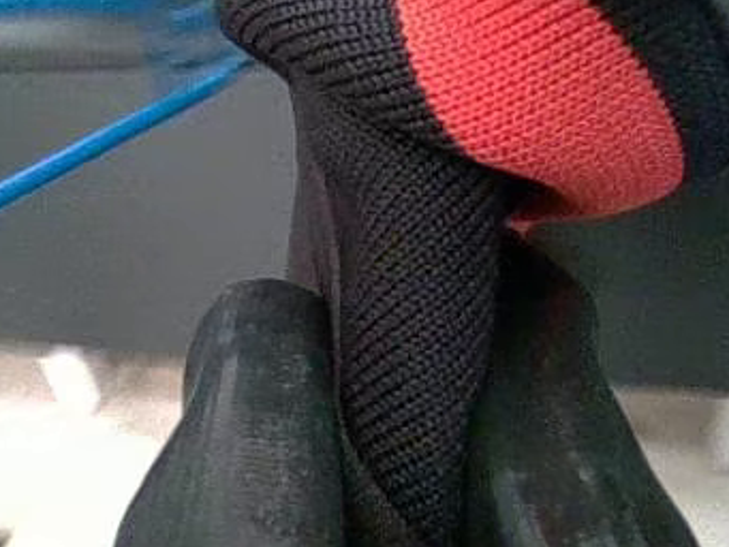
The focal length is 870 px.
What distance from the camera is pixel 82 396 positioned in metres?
1.001

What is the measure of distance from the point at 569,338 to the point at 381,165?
0.068ft

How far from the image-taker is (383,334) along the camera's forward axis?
0.068m

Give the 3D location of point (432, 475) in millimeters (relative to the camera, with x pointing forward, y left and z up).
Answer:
(66, -5, -15)

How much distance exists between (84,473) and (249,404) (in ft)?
3.104

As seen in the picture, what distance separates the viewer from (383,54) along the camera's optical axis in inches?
2.46

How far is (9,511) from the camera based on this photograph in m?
0.907

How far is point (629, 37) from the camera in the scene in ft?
0.194

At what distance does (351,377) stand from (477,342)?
1.0cm

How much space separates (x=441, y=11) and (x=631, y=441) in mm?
34

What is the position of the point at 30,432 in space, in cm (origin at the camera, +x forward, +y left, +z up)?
(98.0, 38.6, -18.5)

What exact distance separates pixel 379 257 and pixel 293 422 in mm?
14

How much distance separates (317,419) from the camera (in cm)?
6.5

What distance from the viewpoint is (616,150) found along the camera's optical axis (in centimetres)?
6.3

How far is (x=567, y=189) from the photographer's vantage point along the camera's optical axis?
6.6 cm

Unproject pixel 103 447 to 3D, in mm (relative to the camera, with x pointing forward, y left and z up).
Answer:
(959, 294, -197)

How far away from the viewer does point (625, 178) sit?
6.6 cm
